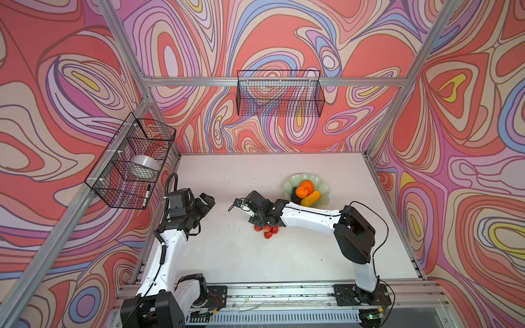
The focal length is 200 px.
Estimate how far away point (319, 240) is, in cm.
89.0
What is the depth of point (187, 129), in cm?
114.1
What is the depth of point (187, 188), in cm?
73.9
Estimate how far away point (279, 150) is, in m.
1.27
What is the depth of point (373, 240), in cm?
52.6
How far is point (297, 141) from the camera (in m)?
1.23
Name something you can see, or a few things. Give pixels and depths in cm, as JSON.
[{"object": "large fake orange", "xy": [308, 184], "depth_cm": 102.5}]
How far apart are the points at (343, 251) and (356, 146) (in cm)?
92.2
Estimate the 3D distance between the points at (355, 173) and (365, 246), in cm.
73.0
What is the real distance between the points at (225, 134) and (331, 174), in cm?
65.2
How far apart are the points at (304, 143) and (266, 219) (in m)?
0.73
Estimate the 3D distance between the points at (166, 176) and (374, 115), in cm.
121.9
